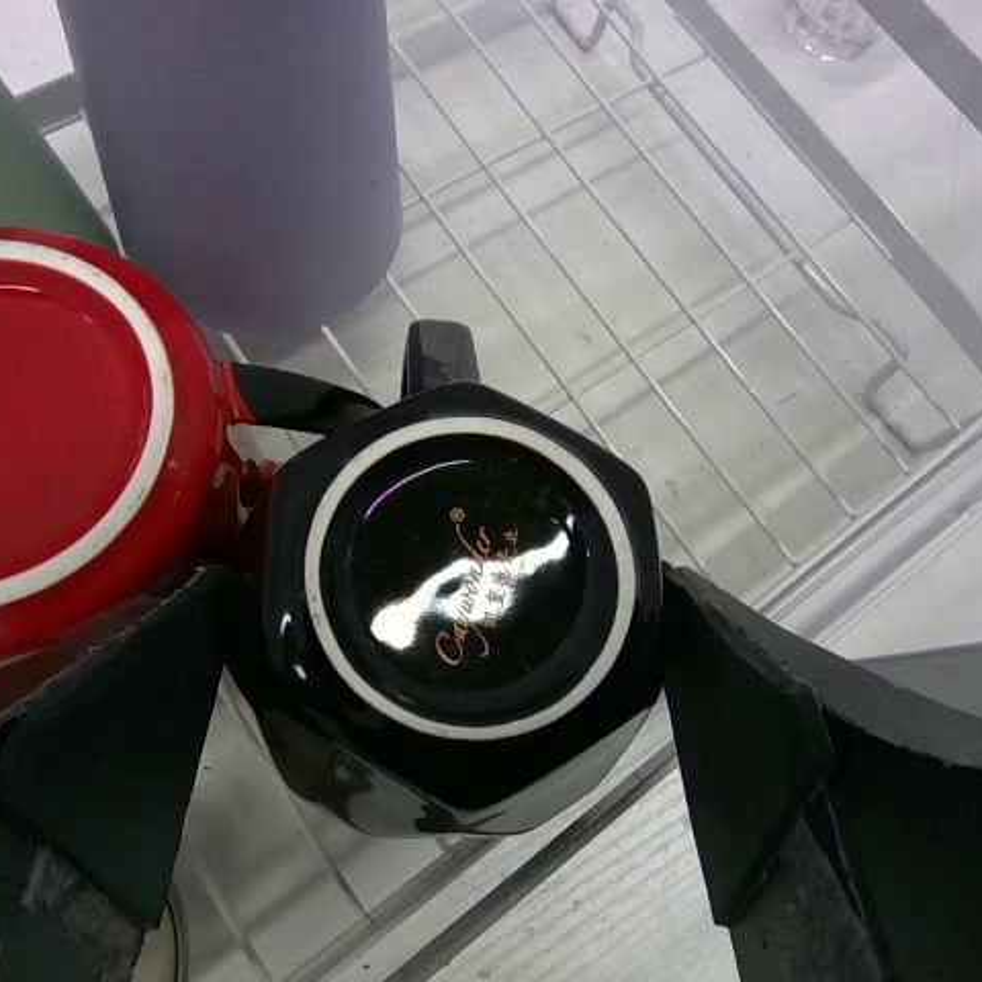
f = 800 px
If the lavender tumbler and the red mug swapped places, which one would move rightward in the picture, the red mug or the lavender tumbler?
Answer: the red mug
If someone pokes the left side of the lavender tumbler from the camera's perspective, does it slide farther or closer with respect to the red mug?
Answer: farther
